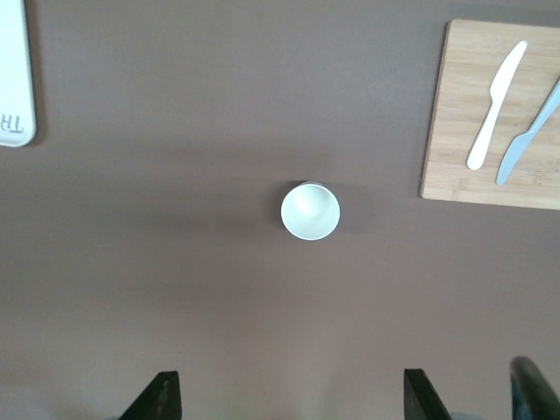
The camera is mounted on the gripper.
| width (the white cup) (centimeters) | 8.0 |
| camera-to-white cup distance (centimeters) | 54.8 |
